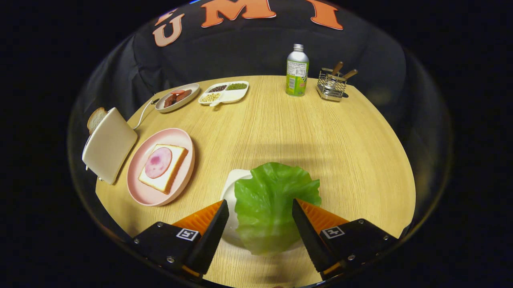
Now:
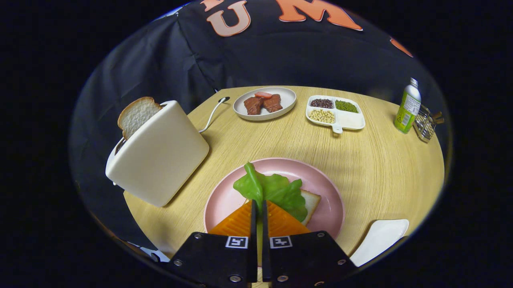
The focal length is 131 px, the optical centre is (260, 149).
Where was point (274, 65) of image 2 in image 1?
[196, 64]
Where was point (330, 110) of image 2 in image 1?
[219, 92]
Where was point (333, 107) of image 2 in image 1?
[224, 89]
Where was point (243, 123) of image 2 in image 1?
[161, 115]
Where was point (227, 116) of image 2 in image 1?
[154, 112]
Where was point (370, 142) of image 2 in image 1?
[246, 108]
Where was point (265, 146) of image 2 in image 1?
[168, 127]
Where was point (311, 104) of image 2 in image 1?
[209, 91]
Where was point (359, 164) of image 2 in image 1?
[227, 125]
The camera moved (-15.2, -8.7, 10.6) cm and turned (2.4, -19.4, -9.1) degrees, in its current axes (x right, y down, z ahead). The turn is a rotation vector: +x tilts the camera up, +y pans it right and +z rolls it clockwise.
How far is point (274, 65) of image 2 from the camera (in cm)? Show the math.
Match in image 1: (196, 64)
Lens distortion: too large to triangulate
Depth: about 54.6 cm
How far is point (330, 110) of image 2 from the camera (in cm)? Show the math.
Match in image 1: (219, 92)
Lens distortion: too large to triangulate
Depth: about 30.0 cm
